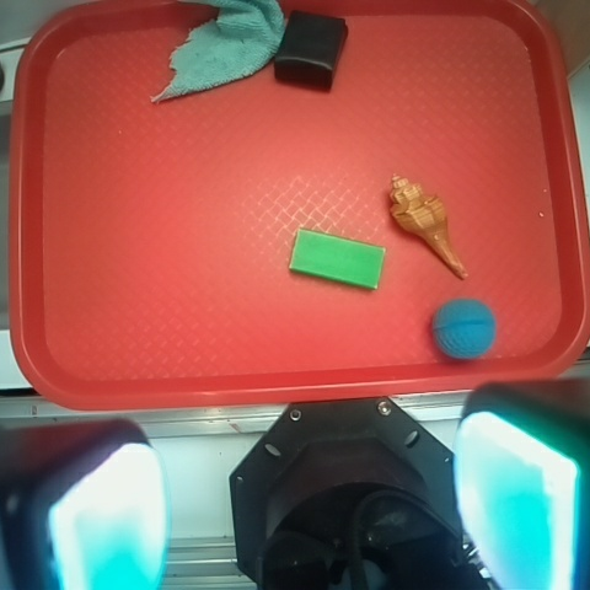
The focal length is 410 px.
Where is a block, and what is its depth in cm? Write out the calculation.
Pixel: (311, 49)
Opposite edges: (281, 40), (340, 58)
Size in the image = sqrt((340 - 281)**2 + (58 - 40)**2) = 62 px
Actual size ~ 4.3 cm
Depth = focal length * actual size / size in the image = 410 * 4.3 / 62 = 28.4 cm
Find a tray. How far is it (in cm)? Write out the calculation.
Pixel: (164, 307)
Opposite edges: (10, 205), (584, 205)
Size in the image = 584 - 10 = 574 px
Actual size ~ 40.7 cm
Depth = focal length * actual size / size in the image = 410 * 40.7 / 574 = 29.1 cm
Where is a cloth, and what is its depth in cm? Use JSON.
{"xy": [225, 49], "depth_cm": 28.9}
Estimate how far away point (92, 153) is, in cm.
28.6
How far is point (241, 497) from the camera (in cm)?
26.1
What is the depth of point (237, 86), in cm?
29.1
